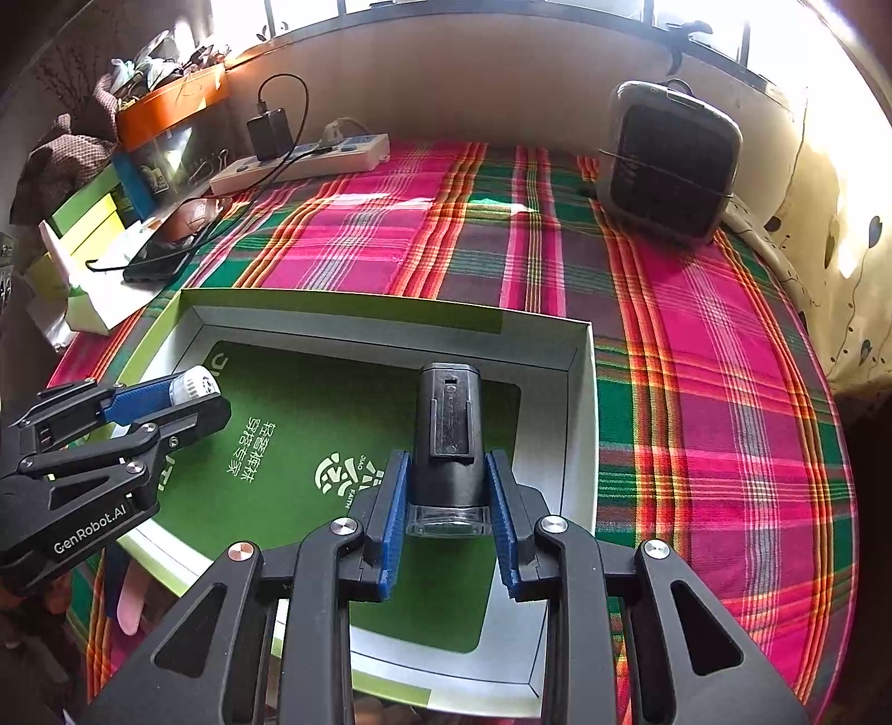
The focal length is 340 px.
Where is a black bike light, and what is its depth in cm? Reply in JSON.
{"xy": [447, 482], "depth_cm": 10.7}
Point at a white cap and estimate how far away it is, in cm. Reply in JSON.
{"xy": [196, 383], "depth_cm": 13.6}
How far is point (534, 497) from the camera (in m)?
0.092
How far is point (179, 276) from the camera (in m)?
0.238
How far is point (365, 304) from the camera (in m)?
0.151
